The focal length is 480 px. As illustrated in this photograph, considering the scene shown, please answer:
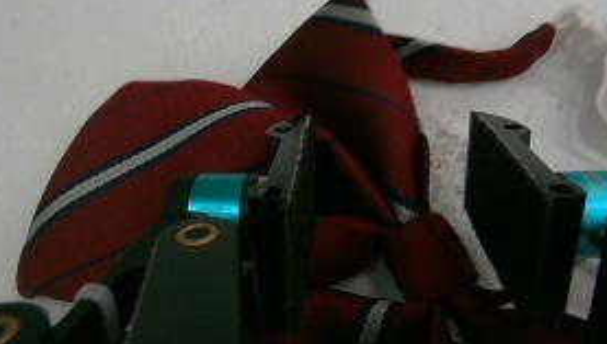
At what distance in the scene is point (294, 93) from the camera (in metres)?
0.12

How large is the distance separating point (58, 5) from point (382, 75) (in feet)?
0.38

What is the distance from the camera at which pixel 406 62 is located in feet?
0.42

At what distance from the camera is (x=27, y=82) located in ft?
0.47

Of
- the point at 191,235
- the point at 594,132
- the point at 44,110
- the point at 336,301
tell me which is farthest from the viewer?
the point at 44,110

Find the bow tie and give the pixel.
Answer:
(351,79)

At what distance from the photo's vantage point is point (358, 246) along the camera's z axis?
0.10 metres

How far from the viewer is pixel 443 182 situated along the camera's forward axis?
11.7cm

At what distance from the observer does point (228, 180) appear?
7.6cm

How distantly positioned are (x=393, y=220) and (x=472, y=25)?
79mm

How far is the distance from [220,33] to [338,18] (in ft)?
0.17

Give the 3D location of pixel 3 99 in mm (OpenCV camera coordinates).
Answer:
(-85, -21, 140)

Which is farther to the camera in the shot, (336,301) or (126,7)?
(126,7)

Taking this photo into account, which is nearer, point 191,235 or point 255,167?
point 191,235

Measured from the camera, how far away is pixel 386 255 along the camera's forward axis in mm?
98

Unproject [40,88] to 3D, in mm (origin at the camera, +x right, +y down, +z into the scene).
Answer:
(-75, -24, 141)

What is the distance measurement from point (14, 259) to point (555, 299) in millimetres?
116

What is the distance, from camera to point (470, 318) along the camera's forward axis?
0.08 metres
